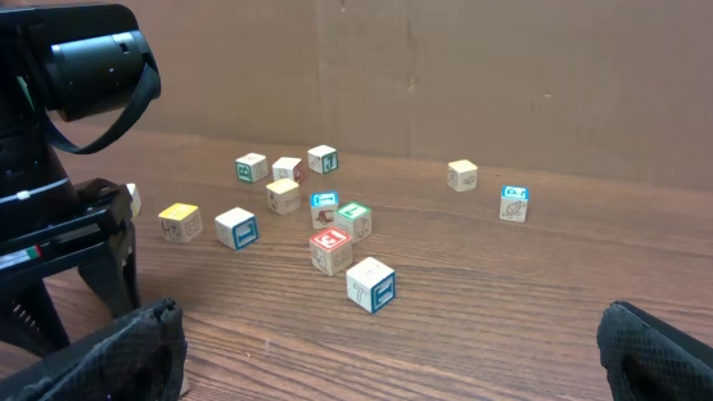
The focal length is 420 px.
Jaw opening for the cream cube at (371, 278)? Use metres.
Answer: The span of the cream cube at (371, 278) from edge to edge is 0.042 metres.
What's the actual width across the red-faced cube at (332, 246)? Use metres.
Answer: A grasp on the red-faced cube at (332, 246) requires a jaw opening of about 0.042 metres.
For the white-and-blue cube at (238, 226), is its width over 0.1 metres? (Y/N)
Answer: N
Which has more distance from the camera: the white-and-blue cube at (238, 226) or the cream cube at (371, 278)?
Answer: In this photo, of the cream cube at (371, 278) and the white-and-blue cube at (238, 226), the more distant one is the white-and-blue cube.
